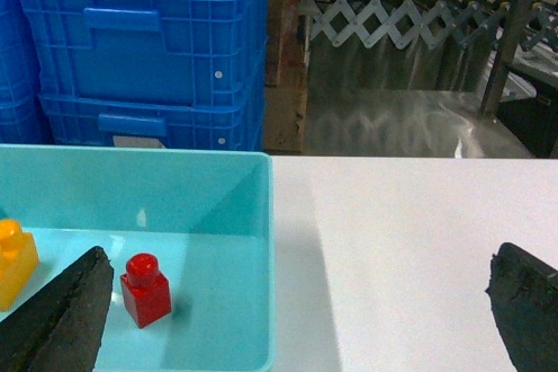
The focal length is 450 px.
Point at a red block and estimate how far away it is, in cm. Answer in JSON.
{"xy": [144, 290], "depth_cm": 36.8}
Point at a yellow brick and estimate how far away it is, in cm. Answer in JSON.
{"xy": [1, 263], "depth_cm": 38.0}
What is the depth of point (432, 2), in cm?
151.1
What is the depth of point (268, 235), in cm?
33.9
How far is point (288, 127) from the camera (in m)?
1.140
